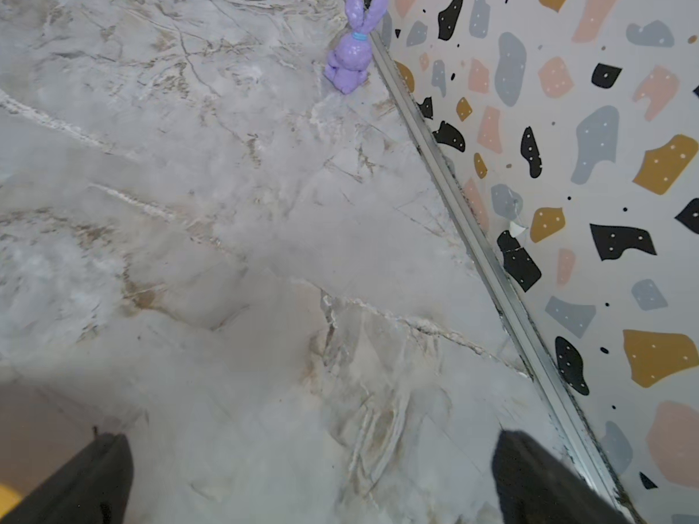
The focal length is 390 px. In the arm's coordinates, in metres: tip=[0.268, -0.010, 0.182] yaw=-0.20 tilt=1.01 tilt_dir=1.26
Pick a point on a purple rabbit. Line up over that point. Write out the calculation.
Purple rabbit: pixel (351, 58)
Where the gripper would land: (266, 466)
Gap right in the picture ~ 0.053 m
Gap up in the picture ~ 0.318 m
Picture right, in the arm's axes = (cos(yaw), sin(yaw)) = (cos(-0.20), sin(-0.20)) = (0.980, -0.199)
Picture up, in the arm's axes = (-sin(yaw), cos(yaw)) = (0.199, 0.980)
Move = gap right * picture right + gap up * picture up = 0.053 * (0.980, -0.199) + 0.318 * (0.199, 0.980) = (0.115, 0.301) m
Goal = tip + move = (0.268, -0.010) + (0.115, 0.301) = (0.383, 0.291) m
Length of the move = sqrt(0.115**2 + 0.301**2) = 0.322 m
Already lined up (within 0.02 m)? 0.322 >= 0.02, so no
